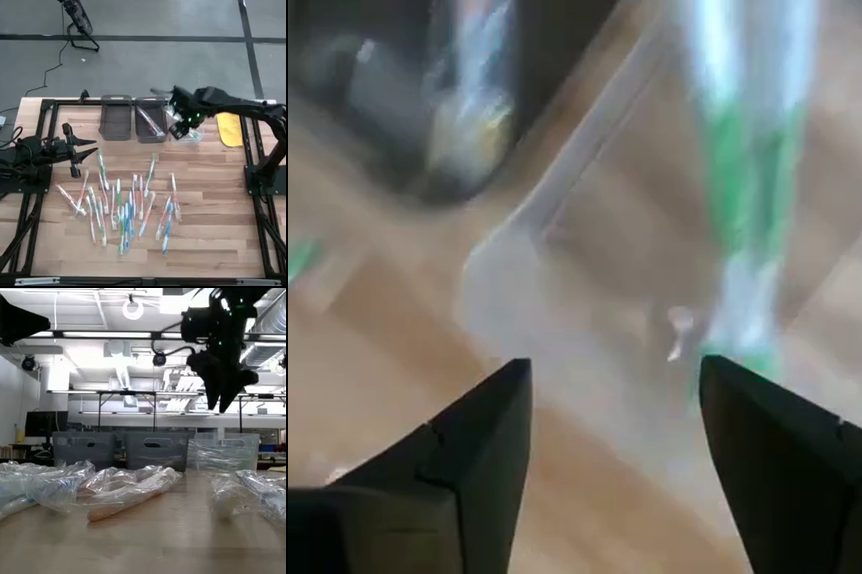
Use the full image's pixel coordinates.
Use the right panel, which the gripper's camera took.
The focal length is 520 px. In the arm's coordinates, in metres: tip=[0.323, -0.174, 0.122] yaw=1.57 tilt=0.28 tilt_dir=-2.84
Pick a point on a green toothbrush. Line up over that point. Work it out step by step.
Green toothbrush: pixel (742, 160)
Spot straight below the gripper: (617, 303)
Error right in the image ≈ 0.054 m
Error up in the image ≈ 0.064 m
Image right, in the arm's axes = (cos(yaw), sin(yaw)) = (cos(1.57), sin(1.57)) = (0.001, 1.000)
Image up, in the arm's axes = (-sin(yaw), cos(yaw)) = (-1.000, 0.001)
Move = error right * image right + error up * image up = 0.054 * (0.001, 1.000) + 0.064 * (-1.000, 0.001) = (-0.064, 0.054) m
Goal = tip + move = (0.323, -0.174) + (-0.064, 0.054) = (0.259, -0.120) m
Length of the move = sqrt((-0.064)^2 + 0.054^2) = 0.084 m
Lined up before moving (within 0.02 m)? 0.084 >= 0.02, so no
